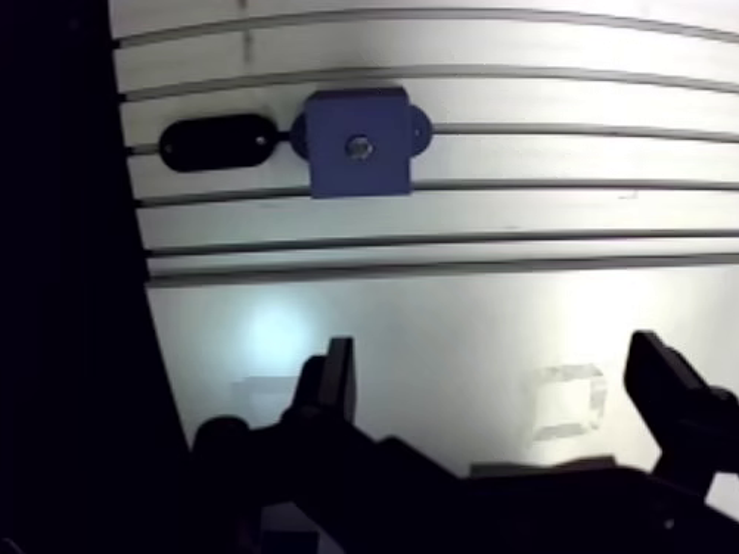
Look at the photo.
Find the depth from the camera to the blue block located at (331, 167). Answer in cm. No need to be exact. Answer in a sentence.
It's roughly 41 centimeters from the lens.
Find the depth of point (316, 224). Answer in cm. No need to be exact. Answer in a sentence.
It's roughly 50 centimeters from the lens.
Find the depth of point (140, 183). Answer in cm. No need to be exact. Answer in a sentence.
It's roughly 48 centimeters from the lens.
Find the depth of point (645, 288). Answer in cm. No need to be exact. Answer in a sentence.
It's roughly 52 centimeters from the lens.
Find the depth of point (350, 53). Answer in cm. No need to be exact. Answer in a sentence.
It's roughly 44 centimeters from the lens.
